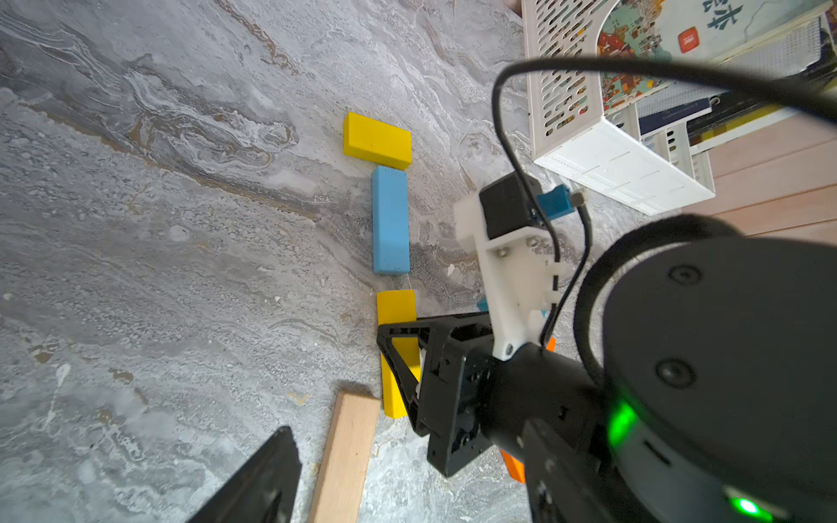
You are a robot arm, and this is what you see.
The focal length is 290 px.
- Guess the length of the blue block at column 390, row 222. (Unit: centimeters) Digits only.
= 8.7
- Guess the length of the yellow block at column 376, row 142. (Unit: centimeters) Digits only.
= 6.0
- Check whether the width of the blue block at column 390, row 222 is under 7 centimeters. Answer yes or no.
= Yes
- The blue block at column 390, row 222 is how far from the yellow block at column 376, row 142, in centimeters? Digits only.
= 6.7
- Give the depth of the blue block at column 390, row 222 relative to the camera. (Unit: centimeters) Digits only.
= 24.6
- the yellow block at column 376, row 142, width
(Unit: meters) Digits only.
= 0.033
